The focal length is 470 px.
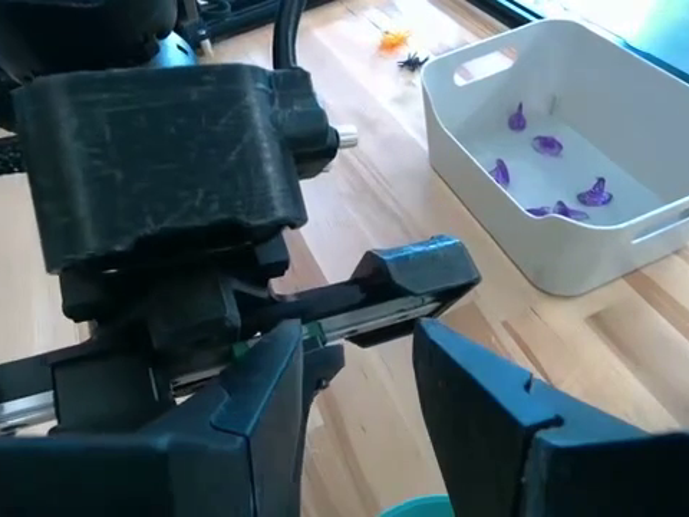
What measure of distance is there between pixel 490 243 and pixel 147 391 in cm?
28.9

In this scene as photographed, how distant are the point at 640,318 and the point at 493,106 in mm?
208

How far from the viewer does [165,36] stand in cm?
13.9

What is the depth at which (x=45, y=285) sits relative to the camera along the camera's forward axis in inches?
14.63

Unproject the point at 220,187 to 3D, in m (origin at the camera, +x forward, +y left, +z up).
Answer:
(0.088, 0.024, 0.014)

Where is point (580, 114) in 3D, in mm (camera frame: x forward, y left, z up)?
(396, -196, 120)

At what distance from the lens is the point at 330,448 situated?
0.275 meters

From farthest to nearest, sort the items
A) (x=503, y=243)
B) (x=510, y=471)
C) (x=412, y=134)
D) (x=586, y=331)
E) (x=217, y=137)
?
(x=412, y=134)
(x=503, y=243)
(x=586, y=331)
(x=217, y=137)
(x=510, y=471)

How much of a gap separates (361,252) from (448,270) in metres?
0.216

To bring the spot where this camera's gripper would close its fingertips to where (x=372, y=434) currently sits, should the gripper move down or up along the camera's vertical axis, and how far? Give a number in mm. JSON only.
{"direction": "down", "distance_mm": 86}

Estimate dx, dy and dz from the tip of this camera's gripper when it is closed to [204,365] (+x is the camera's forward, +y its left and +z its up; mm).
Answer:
(26, 46, -13)

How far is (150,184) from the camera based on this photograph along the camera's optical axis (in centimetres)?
8.3

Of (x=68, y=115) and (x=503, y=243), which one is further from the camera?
(x=503, y=243)

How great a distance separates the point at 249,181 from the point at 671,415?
289mm

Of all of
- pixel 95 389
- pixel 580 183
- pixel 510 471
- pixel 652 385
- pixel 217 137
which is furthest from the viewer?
pixel 580 183

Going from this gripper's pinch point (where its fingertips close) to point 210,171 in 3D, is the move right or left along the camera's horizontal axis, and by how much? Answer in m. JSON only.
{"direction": "left", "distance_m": 0.030}

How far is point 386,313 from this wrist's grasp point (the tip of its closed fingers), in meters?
0.045

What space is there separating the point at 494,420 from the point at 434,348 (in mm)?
24

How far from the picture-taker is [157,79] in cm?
8.8

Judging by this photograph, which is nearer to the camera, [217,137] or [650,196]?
[217,137]

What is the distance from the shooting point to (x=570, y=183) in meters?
0.374

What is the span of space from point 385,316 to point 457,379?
0.244 ft

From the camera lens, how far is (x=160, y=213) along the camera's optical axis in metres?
0.082

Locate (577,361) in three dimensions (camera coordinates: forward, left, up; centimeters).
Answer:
(29.3, -14.3, -6.3)

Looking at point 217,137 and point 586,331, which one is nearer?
point 217,137

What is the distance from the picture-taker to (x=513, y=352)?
300 mm

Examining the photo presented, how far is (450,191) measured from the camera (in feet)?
1.276
